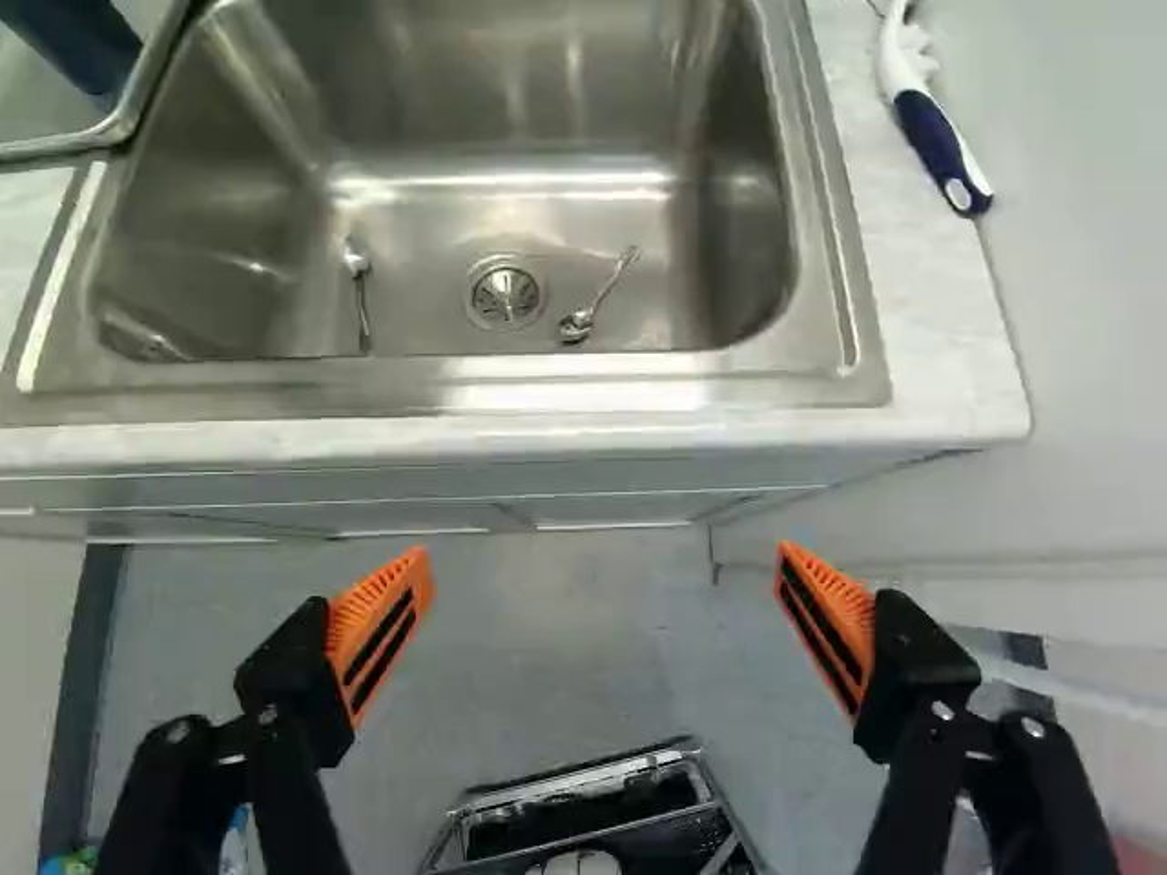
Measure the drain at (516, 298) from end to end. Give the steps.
Actual span ~ 9.7 cm
Edge pixels: (467, 298), (544, 298)
Span in the image = 544 - 467 = 77 px
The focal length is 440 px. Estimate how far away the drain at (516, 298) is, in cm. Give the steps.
Distance from the camera = focal length * actual span / span in the image = 440 * 9.7 / 77 = 55.4 cm
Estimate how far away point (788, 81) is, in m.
0.358
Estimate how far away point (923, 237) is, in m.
0.319
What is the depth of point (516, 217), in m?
0.574
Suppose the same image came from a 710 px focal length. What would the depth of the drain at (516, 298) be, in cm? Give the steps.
Distance from the camera = focal length * actual span / span in the image = 710 * 9.7 / 77 = 89.4 cm
